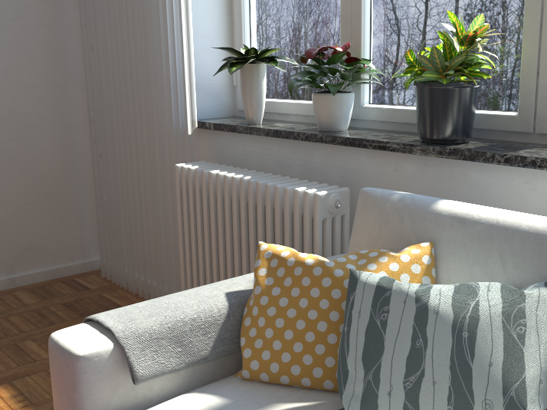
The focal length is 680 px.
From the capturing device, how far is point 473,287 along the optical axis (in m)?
1.36

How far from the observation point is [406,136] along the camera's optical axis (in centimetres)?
225

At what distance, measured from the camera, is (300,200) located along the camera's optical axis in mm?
2207

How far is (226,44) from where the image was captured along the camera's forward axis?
10.1 ft

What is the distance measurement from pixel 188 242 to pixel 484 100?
1297mm

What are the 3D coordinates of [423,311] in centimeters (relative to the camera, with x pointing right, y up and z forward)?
(29, -21, 133)

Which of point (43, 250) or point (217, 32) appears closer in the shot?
point (217, 32)

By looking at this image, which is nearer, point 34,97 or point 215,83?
point 215,83

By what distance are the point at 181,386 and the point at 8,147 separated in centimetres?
245

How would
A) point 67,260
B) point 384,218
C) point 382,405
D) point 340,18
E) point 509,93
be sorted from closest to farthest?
point 382,405, point 384,218, point 509,93, point 340,18, point 67,260

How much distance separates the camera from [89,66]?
11.7ft

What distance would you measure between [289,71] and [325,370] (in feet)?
5.41

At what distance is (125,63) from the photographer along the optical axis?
3265 millimetres

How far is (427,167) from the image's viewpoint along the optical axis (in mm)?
2047

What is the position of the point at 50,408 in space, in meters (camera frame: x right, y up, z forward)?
(-0.79, -0.72, 2.40)

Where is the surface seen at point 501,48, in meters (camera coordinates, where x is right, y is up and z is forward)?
(0.70, 0.48, 2.08)

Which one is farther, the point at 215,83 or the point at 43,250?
the point at 43,250

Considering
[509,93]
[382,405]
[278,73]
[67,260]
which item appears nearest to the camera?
[382,405]

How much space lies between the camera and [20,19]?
3.56 metres

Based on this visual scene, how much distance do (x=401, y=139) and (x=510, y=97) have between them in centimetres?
35

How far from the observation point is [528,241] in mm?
1436

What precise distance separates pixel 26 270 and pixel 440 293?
117 inches

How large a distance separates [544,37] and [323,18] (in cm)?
96
